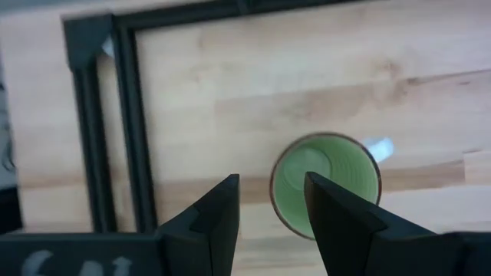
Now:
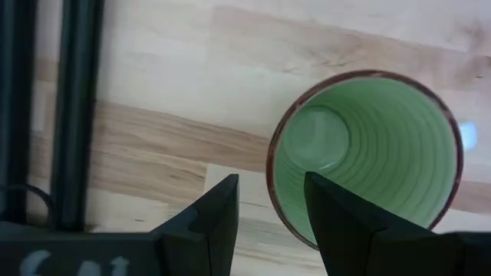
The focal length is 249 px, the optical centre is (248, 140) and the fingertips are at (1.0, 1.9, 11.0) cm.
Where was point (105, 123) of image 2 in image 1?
[163, 197]
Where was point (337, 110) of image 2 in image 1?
[315, 146]
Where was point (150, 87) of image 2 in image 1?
[186, 164]
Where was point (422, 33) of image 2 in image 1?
[354, 77]
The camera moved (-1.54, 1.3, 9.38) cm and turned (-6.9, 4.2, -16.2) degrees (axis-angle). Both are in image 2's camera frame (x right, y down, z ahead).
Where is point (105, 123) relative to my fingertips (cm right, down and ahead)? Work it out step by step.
Same point in image 1: (163, 197)
Lens distortion: small
With the camera's turn undone = (163, 197) rotated by (6.9, -4.2, 16.2) degrees = (135, 139)
Disparity in x = 135 − 105 = 30 px
Pixels from centre = 135 − 248 = -113 px
Depth = (focal length × move right − pixels from centre × move ahead) / disparity = (249 × (-1.54) − (-113) × 9.38) / 30 = (-383.46 − (-1059.94)) / 30 = 676.48 / 30 = 22.5 cm
Right of the camera = (x − centre x) × depth / focal length = (105 − 248) × 22.5 / 249 = -12.9 cm
Down from the camera = (y − centre y) × depth / focal length = (123 − 140) × 22.5 / 249 = -1.5 cm
From the fingertips = (right, down, depth) − fingertips = (-12.9, -1.5, 22.5) − (1.0, 1.9, 11.0) = (-13.9, -3.4, 11.5) cm
Is that point where the fingertips would close? no
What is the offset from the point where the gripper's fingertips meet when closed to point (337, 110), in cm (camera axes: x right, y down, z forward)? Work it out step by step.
Same point in image 1: (315, 146)
Lens distortion: small
With the camera's turn undone = (315, 146) rotated by (6.9, -4.2, 16.2) degrees = (296, 132)
Disparity in x = 296 − 337 = -41 px
Pixels from centre = 296 − 248 = 48 px
Depth = (focal length × move right − pixels from centre × move ahead) / disparity = (249 × (-1.54) − 48 × 9.38) / (-41) = (-383.46 − 450.24) / (-41) = -833.7 / (-41) = 20.3 cm
Right of the camera = (x − centre x) × depth / focal length = (337 − 248) × 20.3 / 249 = 7.3 cm
Down from the camera = (y − centre y) × depth / focal length = (110 − 140) × 20.3 / 249 = -2.4 cm
From the fingertips = (right, down, depth) − fingertips = (7.3, -2.4, 20.3) − (1.0, 1.9, 11.0) = (6.3, -4.3, 9.3) cm
Is that point where the fingertips would close? no
